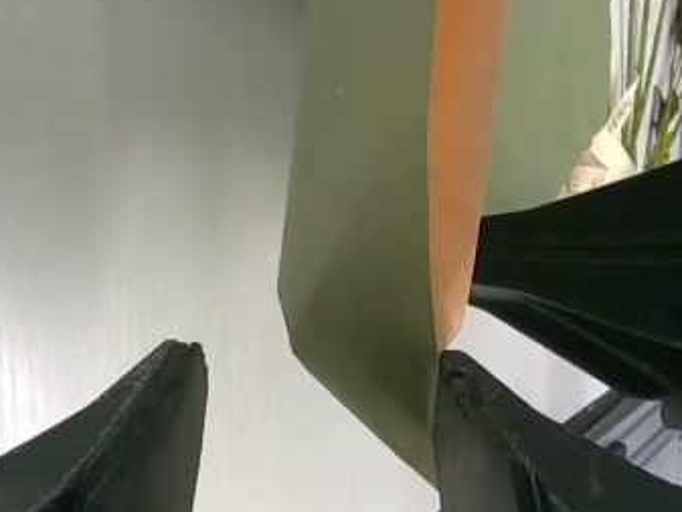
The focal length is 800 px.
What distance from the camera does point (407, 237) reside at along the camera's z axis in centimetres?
15.0

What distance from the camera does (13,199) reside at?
228 mm

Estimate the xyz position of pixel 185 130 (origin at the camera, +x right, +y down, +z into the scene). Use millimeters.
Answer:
(-54, -44, 277)

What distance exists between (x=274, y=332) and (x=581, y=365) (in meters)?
0.142

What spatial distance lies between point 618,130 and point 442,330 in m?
0.500

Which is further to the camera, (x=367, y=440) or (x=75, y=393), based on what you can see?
(x=367, y=440)

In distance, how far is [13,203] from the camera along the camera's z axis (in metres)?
0.229

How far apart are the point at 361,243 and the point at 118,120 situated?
0.432 feet

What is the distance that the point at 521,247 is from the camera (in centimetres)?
19.2

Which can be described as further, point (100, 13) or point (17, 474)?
point (100, 13)

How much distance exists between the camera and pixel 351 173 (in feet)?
0.502

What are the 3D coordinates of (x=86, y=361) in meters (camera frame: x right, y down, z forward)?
(-0.082, 0.034, 0.254)

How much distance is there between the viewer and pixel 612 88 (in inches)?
23.44

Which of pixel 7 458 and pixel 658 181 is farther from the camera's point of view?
pixel 658 181

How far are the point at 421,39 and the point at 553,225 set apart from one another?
2.71 inches

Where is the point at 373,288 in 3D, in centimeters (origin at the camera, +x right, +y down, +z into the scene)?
(0.6, 0.6, 15.6)

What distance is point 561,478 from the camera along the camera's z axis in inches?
3.27

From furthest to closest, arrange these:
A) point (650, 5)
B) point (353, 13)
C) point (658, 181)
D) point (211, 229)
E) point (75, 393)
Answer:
point (650, 5) → point (211, 229) → point (75, 393) → point (658, 181) → point (353, 13)

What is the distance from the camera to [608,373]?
0.700 ft

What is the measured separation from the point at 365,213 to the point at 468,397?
5.1 cm

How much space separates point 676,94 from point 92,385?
614 millimetres

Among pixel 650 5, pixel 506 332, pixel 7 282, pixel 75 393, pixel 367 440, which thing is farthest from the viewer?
pixel 650 5

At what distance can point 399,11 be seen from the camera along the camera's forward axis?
0.138m
